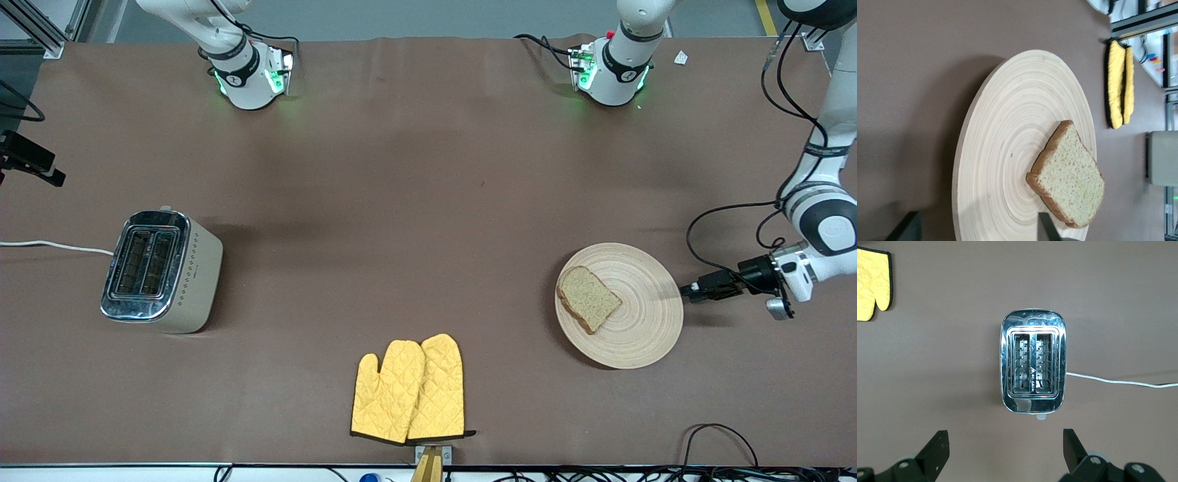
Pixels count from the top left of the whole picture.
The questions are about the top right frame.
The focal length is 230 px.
the plate at pixel [997, 176] depth along approach from the gripper tips	87 mm
end effector to the toast at pixel [1070, 176] axial	165 mm
sideways offset of the toast at pixel [1070, 176] from fingertips	Right: 122 mm
the plate at pixel [997, 176] above/below tool axis (wrist cam)	Up: 18 mm
